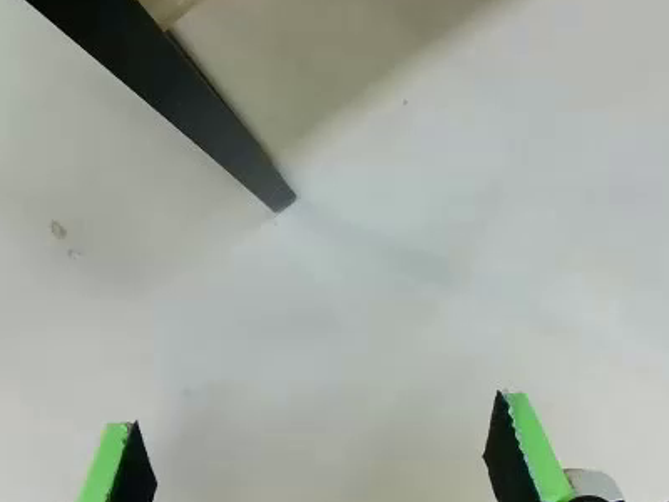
<question>Estimate, in the real 3D scene, the distance from the surface at x=515, y=348 to the surface at x=106, y=181. Report lengths in mm.</question>
<answer>179 mm</answer>
<question>Please tell me the depth of the surface at x=549, y=382 as seen from the camera. Report lengths in mm.</question>
<answer>221 mm</answer>
<question>If I'm looking through this camera, how far away is the surface at x=470, y=452? Report lengths in mm.</question>
<answer>221 mm</answer>
